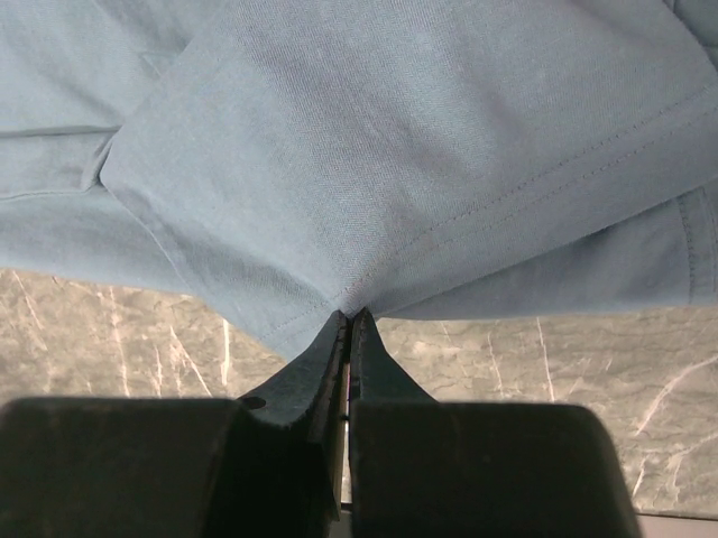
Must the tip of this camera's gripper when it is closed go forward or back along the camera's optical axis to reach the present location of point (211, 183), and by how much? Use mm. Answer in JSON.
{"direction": "forward", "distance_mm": 28}

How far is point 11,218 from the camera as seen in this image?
0.238 metres

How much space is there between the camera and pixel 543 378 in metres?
0.204

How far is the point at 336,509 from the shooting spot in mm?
72

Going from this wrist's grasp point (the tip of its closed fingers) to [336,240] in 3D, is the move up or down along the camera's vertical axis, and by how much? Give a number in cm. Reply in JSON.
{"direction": "up", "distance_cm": 2.8}

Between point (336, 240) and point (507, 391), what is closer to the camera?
point (336, 240)

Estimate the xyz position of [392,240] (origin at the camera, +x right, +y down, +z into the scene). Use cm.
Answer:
(0.8, -0.9, 15.1)

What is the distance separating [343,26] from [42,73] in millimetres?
148

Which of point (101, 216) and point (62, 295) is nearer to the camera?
point (101, 216)

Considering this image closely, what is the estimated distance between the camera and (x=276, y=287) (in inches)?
7.03

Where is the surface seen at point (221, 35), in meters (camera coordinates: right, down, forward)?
(-0.052, -0.082, 0.155)

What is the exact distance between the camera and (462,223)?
149 mm

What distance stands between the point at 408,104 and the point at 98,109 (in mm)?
147

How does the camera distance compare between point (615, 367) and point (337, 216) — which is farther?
point (615, 367)

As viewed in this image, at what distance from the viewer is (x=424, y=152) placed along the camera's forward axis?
148 mm

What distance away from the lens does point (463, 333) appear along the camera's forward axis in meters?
0.206

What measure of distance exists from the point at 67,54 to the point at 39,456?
8.55 inches

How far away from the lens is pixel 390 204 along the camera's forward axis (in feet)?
0.493

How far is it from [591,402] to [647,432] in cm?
2.9

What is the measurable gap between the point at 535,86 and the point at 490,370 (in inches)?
5.11

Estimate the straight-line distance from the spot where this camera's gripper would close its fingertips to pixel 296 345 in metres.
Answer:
0.043

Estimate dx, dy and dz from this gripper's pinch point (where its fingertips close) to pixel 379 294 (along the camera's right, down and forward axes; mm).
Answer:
(9, -9, 5)

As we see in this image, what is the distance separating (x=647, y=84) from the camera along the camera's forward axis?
13.1 cm

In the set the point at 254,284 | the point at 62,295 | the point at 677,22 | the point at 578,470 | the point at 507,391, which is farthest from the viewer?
the point at 62,295

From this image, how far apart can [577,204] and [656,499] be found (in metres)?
0.173

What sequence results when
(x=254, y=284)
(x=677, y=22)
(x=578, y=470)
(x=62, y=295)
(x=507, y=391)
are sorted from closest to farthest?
(x=578, y=470)
(x=677, y=22)
(x=254, y=284)
(x=507, y=391)
(x=62, y=295)

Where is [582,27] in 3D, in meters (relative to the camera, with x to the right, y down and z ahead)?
(0.063, -0.071, 0.129)
